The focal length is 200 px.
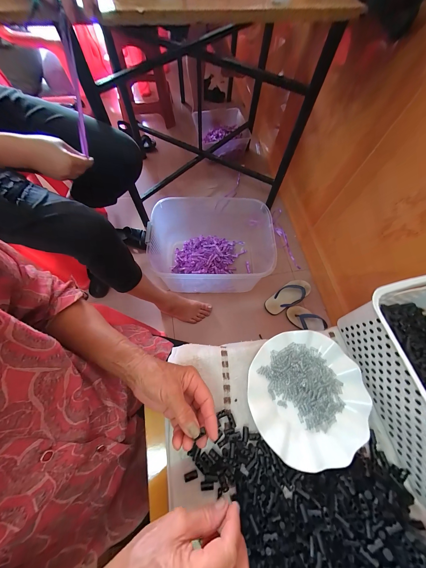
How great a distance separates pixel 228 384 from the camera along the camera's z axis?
1.083 feet

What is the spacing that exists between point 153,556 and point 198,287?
28.55 inches

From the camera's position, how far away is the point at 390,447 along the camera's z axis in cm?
29.7

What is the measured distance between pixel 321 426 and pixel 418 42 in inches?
34.24

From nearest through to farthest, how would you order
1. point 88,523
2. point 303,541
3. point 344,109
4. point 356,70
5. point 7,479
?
point 7,479 → point 303,541 → point 88,523 → point 356,70 → point 344,109

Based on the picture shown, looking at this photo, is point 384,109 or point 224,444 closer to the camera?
point 224,444

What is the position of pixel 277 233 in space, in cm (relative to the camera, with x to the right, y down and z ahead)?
(33.5, -26.4, 103.0)

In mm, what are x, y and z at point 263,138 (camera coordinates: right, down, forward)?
(351, -1017, 1388)

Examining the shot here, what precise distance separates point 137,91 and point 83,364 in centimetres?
206.6

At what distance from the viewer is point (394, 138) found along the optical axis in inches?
20.42

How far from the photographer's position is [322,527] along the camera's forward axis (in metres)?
0.25

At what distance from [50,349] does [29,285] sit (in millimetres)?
99

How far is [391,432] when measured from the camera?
29.6 cm

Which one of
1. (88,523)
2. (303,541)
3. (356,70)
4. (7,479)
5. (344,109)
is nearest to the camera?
(7,479)

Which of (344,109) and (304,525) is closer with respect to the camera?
(304,525)

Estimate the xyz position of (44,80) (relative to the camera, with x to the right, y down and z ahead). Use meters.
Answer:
(-1.183, -1.428, 1.389)

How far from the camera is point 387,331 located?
269 mm

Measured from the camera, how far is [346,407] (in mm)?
313

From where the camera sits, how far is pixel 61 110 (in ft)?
1.62

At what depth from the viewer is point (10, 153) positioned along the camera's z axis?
39.4cm

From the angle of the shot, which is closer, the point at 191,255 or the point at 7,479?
the point at 7,479

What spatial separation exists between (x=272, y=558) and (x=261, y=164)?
1.67m

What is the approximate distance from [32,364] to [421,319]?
599 millimetres
